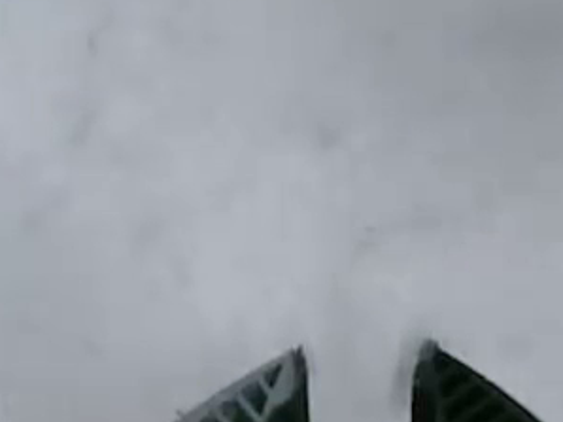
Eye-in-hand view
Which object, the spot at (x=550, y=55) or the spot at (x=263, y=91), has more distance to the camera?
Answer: the spot at (x=263, y=91)
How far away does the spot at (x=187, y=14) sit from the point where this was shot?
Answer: 20.8 centimeters
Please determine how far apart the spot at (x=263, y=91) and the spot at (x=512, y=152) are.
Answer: 5.9 centimeters
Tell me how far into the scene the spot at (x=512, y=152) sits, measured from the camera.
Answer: 17.2 centimeters
